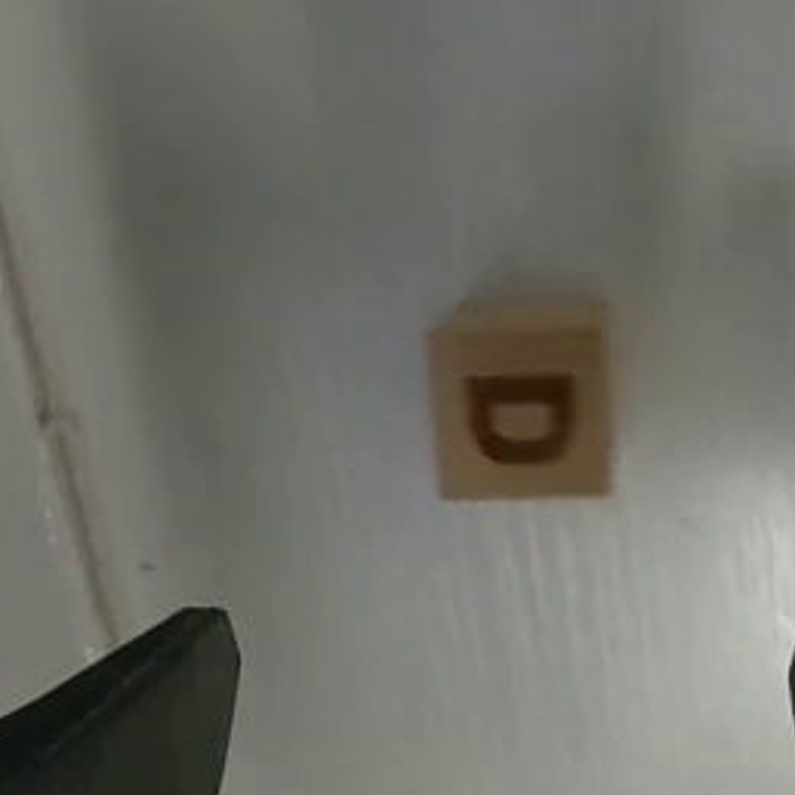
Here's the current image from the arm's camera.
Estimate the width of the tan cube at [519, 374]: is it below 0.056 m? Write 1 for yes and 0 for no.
1
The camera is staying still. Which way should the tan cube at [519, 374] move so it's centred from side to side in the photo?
left
